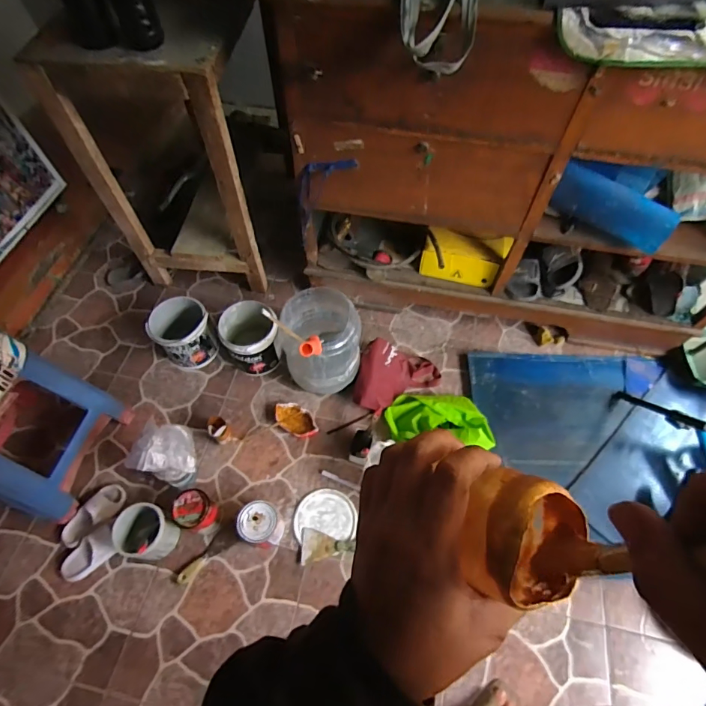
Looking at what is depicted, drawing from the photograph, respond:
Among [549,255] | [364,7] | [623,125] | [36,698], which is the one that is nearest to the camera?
[364,7]

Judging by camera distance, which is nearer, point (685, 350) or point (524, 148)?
point (524, 148)

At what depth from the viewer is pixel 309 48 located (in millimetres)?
918

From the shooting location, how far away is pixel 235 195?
1.288 m

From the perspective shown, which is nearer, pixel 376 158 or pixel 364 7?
pixel 364 7

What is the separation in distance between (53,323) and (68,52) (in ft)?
3.397

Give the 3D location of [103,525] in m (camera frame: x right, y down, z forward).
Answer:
(-0.742, 0.514, 1.248)

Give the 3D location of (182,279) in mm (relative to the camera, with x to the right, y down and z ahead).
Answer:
(-730, -313, 1793)

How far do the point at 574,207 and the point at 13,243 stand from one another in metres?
2.027

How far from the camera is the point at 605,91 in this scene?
2.881 feet

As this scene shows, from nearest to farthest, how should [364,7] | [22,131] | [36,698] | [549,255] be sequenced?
1. [364,7]
2. [36,698]
3. [549,255]
4. [22,131]

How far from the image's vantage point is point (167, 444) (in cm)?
107.5

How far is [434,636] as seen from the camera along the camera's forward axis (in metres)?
0.199

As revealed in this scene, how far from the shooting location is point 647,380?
1534 millimetres

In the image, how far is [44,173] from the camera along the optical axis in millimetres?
1764

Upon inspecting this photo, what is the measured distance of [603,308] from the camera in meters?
1.442

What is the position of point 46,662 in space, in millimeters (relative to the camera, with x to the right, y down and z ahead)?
(-814, 822, 1112)

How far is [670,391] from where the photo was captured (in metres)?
1.497

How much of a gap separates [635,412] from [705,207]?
2.240 ft

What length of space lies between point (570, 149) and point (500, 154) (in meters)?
0.159

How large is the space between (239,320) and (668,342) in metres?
1.568

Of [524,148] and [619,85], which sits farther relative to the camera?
[524,148]

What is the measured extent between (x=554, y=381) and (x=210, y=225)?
4.659 ft
